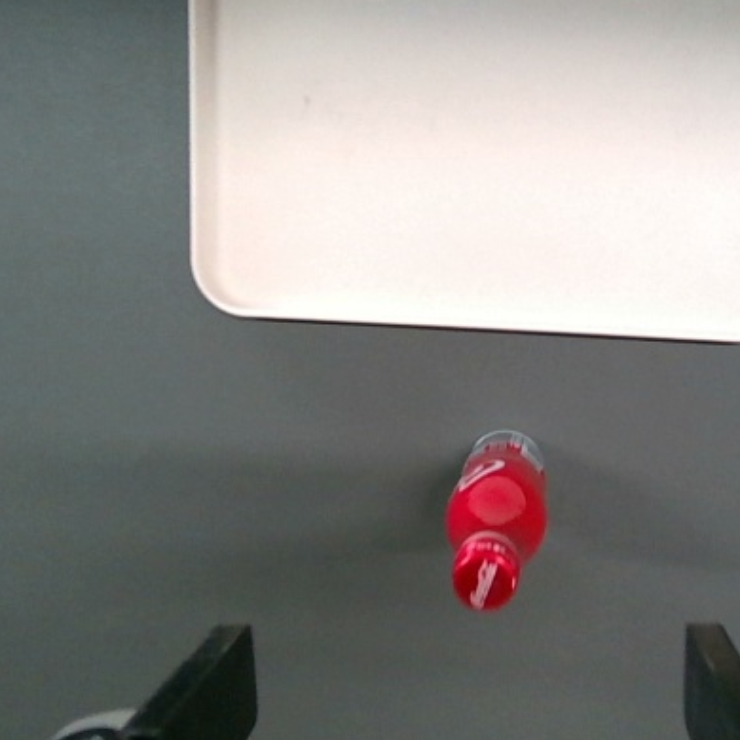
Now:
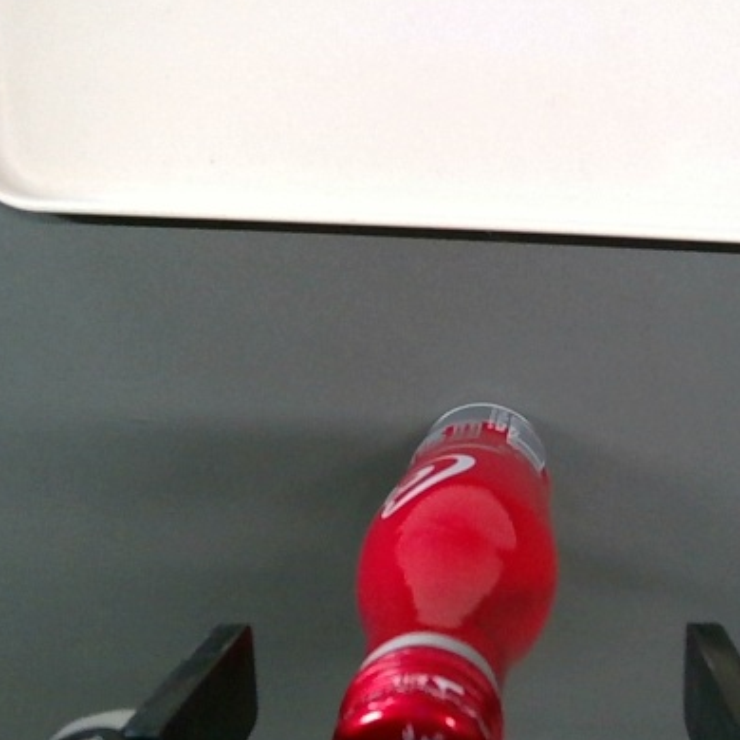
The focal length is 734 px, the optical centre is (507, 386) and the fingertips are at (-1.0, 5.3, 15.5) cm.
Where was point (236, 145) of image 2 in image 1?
[360, 276]
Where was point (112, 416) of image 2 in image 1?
[276, 443]
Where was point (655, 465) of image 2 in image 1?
[613, 469]
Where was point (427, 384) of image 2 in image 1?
[472, 419]
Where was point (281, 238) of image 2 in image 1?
[386, 332]
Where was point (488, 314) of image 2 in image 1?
[509, 377]
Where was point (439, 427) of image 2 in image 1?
[480, 445]
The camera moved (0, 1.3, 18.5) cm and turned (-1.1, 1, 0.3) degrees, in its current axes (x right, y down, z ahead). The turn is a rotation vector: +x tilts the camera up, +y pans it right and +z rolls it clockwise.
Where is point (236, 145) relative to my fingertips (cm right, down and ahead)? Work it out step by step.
Same point in image 1: (360, 276)
Lens distortion: small
With the camera's turn undone = (360, 276) rotated by (1.1, -1, -0.3) degrees = (346, 262)
Shift in y = 262 - 145 = 117 px
Pixels from centre = 262 - 386 = -124 px
Depth = (focal length * move down - pixels from centre * move ahead) / shift = (734 * 1.3 - (-124) * 18.5) / 117 = (954.2 - (-2294)) / 117 = 3248.2 / 117 = 27.8 cm
Right of the camera = (x - centre x) * depth / focal length = (236 - 507) * 27.8 / 734 = -10.3 cm
Down from the camera = (y - centre y) * depth / focal length = (145 - 386) * 27.8 / 734 = -9.1 cm
From the fingertips = (right, down, depth) - fingertips = (-10.3, -9.1, 27.8) - (-1.0, 5.3, 15.5) = (-9.3, -14.4, 12.3) cm
If I closed now, would that point be between the fingertips? no
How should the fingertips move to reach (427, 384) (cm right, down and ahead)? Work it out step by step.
Same point in image 1: (472, 419)
Lens distortion: small
With the camera's turn undone = (472, 419) rotated by (1.1, -1, -0.3) degrees = (459, 405)
Shift in x = 459 - 427 = 32 px
Pixels from centre = 459 - 507 = -48 px
Depth = (focal length * move right - pixels from centre * move ahead) / shift = (734 * 0 - (-48) * 18.5) / 32 = (0 - (-888)) / 32 = 888 / 32 = 27.8 cm
Right of the camera = (x - centre x) * depth / focal length = (427 - 507) * 27.8 / 734 = -3.0 cm
Down from the camera = (y - centre y) * depth / focal length = (384 - 386) * 27.8 / 734 = -0.1 cm
From the fingertips = (right, down, depth) - fingertips = (-3.0, -0.1, 27.8) - (-1.0, 5.3, 15.5) = (-2.0, -5.4, 12.3) cm
If I closed now, would that point be between the fingertips? no
